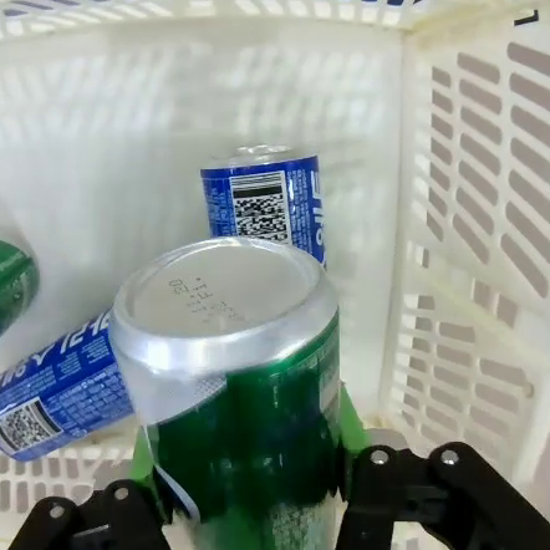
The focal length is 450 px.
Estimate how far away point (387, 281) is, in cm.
23.9
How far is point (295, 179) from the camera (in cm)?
19.3
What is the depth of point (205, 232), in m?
0.221
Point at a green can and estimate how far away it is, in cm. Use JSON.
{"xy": [223, 331], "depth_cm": 9.1}
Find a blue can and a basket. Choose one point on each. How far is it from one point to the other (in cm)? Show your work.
Blue can: pixel (261, 191), depth ≈ 19.1 cm
Basket: pixel (60, 103), depth ≈ 19.5 cm
Difference across the image ≈ 10.5 cm
Depth difference = 19.5 - 19.1 = 0.4 cm
Distance = √(difference across the image² + depth difference²) = √(10.5² + 0.4²) = 10.5 cm
